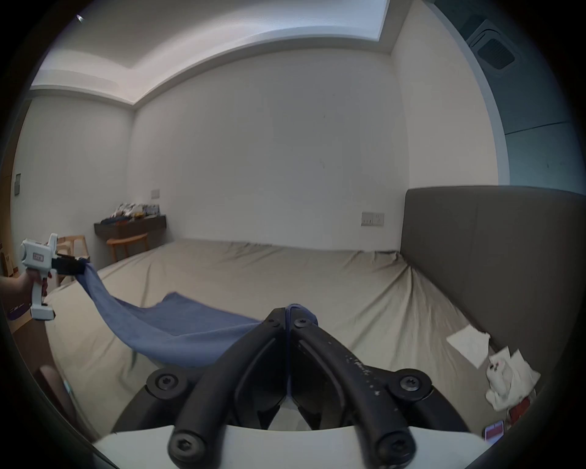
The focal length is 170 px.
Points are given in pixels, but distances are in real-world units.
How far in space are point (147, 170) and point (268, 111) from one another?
1.60 meters

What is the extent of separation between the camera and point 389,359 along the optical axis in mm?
337

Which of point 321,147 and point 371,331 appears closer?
point 371,331

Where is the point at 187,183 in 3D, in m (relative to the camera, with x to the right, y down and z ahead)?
(-1.019, -0.497, 1.422)

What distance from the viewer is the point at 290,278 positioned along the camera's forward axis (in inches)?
33.33

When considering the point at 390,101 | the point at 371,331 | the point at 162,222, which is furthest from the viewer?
the point at 162,222

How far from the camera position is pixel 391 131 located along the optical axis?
104.1 cm

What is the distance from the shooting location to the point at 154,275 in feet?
2.46

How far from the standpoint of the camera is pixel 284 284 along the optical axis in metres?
0.78

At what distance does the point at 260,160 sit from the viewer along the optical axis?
4.155ft

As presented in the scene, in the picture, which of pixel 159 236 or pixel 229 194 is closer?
pixel 229 194

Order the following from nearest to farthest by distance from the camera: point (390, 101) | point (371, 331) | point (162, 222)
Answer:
point (371, 331) → point (390, 101) → point (162, 222)

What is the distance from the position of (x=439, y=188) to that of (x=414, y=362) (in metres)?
0.81

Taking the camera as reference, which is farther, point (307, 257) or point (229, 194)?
point (229, 194)

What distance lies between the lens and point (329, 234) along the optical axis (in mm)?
1299

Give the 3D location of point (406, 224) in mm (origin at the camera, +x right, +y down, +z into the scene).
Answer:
(814, -73, 1072)

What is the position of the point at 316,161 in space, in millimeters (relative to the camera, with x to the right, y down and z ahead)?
(169, -542, 1201)

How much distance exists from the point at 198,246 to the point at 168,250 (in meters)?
0.26

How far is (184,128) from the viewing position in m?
1.31

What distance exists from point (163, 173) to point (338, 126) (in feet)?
5.84

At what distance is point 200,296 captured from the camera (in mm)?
632

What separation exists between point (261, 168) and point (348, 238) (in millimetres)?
867

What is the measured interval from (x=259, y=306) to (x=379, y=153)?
4.167 feet
